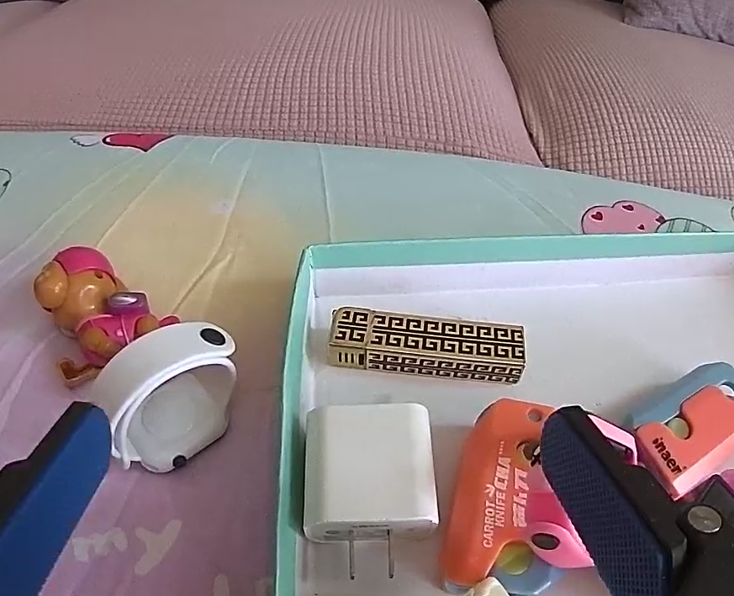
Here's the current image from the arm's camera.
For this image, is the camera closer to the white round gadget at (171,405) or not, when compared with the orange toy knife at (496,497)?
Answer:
No.
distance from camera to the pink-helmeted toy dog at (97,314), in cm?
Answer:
Approximately 20.1 centimetres.
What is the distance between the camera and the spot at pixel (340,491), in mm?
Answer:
Its depth is about 152 millimetres.
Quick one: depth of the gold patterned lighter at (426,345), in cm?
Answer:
Maybe 20.3 centimetres.
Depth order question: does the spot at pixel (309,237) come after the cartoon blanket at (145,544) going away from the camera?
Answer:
Yes.
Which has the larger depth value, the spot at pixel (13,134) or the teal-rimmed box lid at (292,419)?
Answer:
That's the spot at pixel (13,134).
